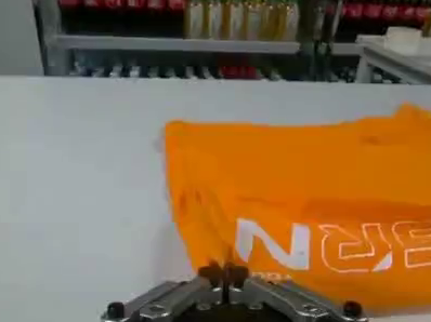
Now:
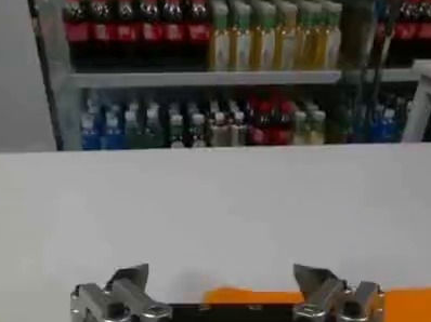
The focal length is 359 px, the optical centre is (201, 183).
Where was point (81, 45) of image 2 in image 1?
[71, 10]
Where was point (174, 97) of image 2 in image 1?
[154, 64]
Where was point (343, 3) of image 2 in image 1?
out of view
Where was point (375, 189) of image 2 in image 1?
[290, 104]
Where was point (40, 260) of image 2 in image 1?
[65, 126]
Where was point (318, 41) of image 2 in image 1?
[280, 16]
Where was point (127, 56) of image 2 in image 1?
[112, 22]
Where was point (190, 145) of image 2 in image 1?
hidden
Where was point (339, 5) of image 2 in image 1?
out of view
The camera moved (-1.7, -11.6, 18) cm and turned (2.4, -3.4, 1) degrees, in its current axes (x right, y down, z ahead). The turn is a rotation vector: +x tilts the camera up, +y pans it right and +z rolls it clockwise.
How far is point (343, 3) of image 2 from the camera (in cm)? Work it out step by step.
In image 1: out of view, so can't triangulate
Depth: about 113.8 cm
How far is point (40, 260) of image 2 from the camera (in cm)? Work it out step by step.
In image 1: (65, 126)
Lens distortion: small
Without the rotation = (65, 126) rotated by (-2.4, 3.4, -1) degrees = (89, 144)
Shift in y = 144 - 260 = -116 px
Pixels from centre = 144 - 183 = -39 px
Depth = (focal length * move down - pixels from centre * move ahead) / shift = (359 * (-11.6) - (-39) * 18) / (-116) = (-4164.4 - (-702)) / (-116) = -3462.4 / (-116) = 29.8 cm
